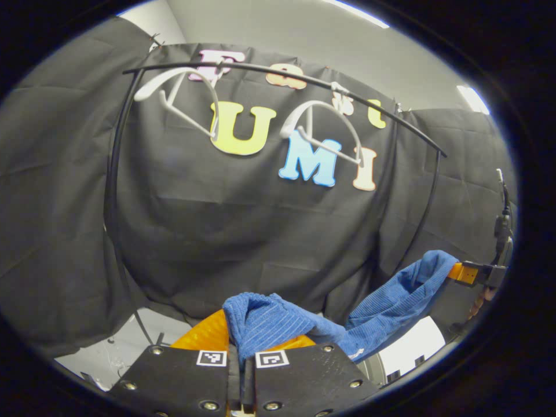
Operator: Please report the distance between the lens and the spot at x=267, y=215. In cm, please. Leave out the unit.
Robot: 91.4
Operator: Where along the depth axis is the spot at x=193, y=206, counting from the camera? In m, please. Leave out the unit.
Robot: 0.814
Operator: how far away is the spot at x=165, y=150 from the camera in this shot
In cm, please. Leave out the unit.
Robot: 70.6
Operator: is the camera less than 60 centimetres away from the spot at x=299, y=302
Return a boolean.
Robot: false
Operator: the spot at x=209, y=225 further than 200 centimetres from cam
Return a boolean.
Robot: false
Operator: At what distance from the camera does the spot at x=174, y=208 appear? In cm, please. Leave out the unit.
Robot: 79.0
